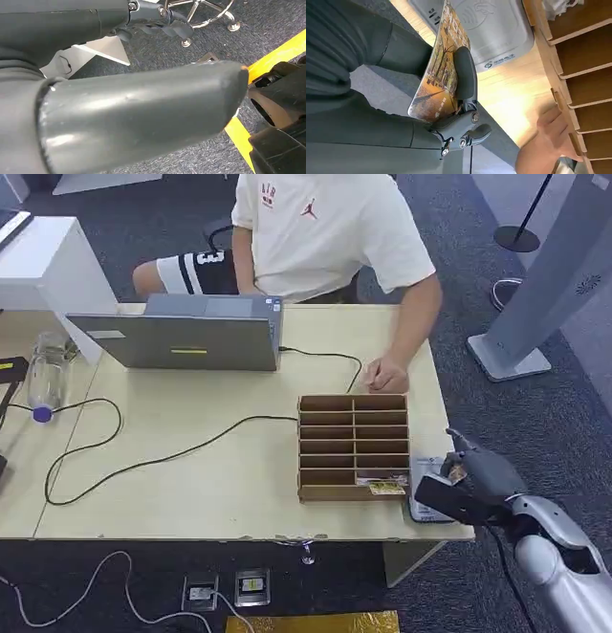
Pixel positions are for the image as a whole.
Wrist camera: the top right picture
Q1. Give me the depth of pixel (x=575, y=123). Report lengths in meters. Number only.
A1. 0.121

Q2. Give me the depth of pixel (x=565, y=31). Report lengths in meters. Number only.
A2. 0.095

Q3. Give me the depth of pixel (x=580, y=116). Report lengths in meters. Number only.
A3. 0.129

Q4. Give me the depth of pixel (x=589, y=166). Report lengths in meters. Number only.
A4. 0.139

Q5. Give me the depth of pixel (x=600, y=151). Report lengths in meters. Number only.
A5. 0.129

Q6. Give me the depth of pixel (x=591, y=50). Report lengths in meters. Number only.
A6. 0.106

